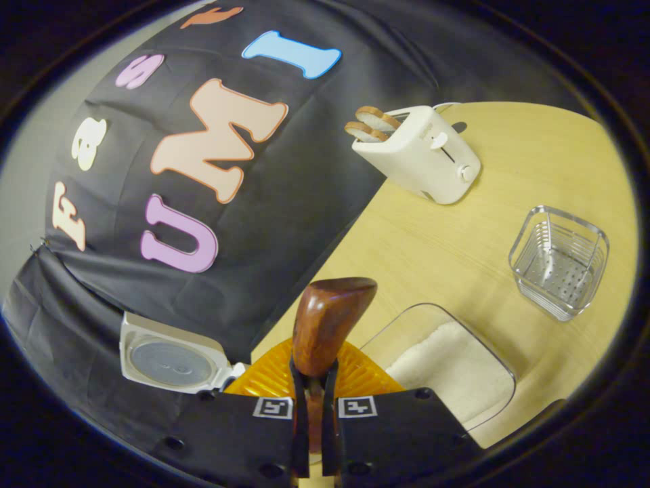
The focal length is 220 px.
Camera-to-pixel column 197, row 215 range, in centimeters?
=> about 55.4 centimeters
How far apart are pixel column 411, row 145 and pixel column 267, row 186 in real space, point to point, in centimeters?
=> about 41.6 centimeters
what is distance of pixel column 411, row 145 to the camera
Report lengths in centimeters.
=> about 26.8 centimeters
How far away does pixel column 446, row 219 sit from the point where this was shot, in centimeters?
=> about 35.8 centimeters
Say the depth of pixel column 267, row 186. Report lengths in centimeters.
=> about 56.8 centimeters
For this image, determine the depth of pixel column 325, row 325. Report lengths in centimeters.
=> about 7.9 centimeters
